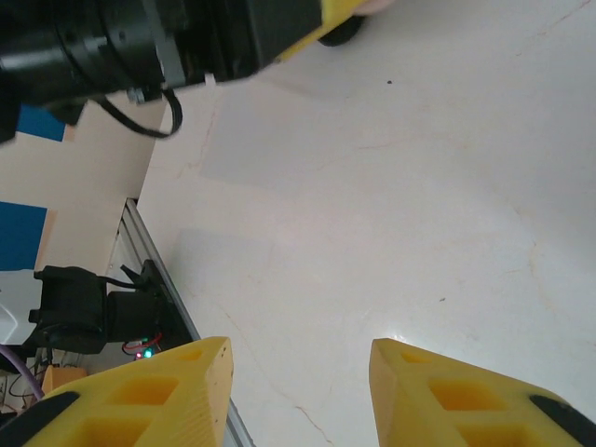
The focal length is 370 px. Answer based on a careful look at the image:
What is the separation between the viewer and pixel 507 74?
183mm

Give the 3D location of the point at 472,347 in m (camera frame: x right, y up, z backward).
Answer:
(0.087, -0.062, -0.177)

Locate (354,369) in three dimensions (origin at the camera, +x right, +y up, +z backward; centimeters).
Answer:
(3.8, -9.4, -23.1)

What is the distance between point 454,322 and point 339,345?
0.08 m

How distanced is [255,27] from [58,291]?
1.235 feet

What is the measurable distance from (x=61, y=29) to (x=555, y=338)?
0.853 ft

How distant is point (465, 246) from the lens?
188 millimetres

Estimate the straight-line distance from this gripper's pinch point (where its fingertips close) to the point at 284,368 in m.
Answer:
0.20

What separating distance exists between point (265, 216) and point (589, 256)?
236 millimetres

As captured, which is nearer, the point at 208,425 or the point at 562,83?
the point at 208,425

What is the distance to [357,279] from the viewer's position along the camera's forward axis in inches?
9.43

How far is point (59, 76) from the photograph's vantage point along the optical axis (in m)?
0.18

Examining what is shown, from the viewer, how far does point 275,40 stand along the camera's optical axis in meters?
0.16

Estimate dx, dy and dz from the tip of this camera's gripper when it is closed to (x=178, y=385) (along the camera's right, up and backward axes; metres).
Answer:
(-0.023, 0.004, 0.027)

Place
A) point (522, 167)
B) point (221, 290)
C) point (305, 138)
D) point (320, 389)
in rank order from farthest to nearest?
point (221, 290), point (305, 138), point (320, 389), point (522, 167)

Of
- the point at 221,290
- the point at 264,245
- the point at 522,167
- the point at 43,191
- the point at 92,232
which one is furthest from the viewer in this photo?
the point at 92,232

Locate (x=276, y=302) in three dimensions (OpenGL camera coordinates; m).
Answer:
(-0.016, -0.066, -0.303)

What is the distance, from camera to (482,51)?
0.20 metres

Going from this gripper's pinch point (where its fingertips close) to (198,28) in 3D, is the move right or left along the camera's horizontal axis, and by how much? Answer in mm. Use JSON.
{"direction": "left", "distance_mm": 44}

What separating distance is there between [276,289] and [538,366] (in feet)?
0.63

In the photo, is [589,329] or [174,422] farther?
[589,329]

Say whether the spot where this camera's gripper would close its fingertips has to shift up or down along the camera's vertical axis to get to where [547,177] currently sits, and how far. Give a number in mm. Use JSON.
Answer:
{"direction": "up", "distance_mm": 54}

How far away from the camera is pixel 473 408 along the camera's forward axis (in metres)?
0.07

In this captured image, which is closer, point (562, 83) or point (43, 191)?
point (562, 83)

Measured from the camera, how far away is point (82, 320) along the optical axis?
1.284ft

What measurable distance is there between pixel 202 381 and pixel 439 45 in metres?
0.23

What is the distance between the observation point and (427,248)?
0.20 m
